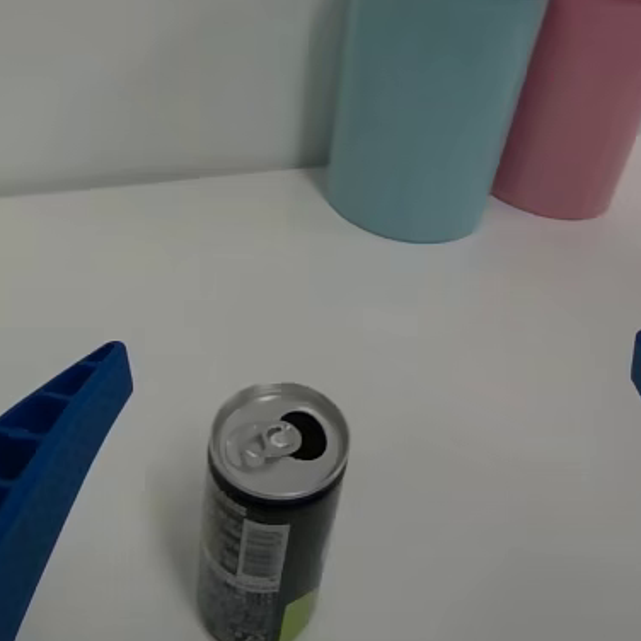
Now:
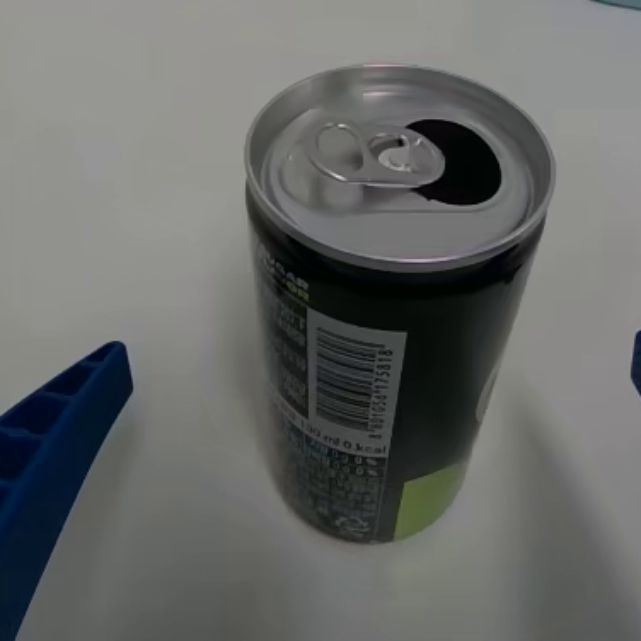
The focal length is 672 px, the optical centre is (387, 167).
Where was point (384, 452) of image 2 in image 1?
[276, 588]
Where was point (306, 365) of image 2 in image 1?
[239, 547]
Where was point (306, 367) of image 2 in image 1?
[239, 548]
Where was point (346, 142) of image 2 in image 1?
[254, 431]
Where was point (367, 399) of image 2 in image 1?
[269, 560]
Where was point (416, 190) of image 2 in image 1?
[289, 455]
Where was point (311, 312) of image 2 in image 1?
[245, 520]
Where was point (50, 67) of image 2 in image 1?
out of view
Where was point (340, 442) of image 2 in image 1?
[253, 586]
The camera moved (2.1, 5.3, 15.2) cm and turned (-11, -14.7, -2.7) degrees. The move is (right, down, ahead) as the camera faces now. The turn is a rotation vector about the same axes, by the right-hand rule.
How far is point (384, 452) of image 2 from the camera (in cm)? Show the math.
In image 1: (276, 588)
Lens distortion: small
With the camera's turn undone = (276, 588) rotated by (11, 14.7, 2.7) degrees = (437, 421)
Disparity in x = 437 - 384 = 53 px
Pixels from centre = 437 - 387 = 50 px
Depth = (focal length * move right - pixels from centre * move ahead) / disparity = (672 * 2.1 - 50 * 15.2) / 53 = (1411.2 - 760) / 53 = 651.2 / 53 = 12.3 cm
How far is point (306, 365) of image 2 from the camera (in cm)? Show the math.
In image 1: (239, 547)
Lens distortion: small
With the camera's turn undone = (239, 547) rotated by (11, 14.7, 2.7) degrees = (406, 382)
Disparity in x = 406 - 306 = 100 px
Pixels from centre = 406 - 387 = 19 px
Depth = (focal length * move right - pixels from centre * move ahead) / disparity = (672 * 2.1 - 19 * 15.2) / 100 = (1411.2 - 288.8) / 100 = 1122.4 / 100 = 11.2 cm
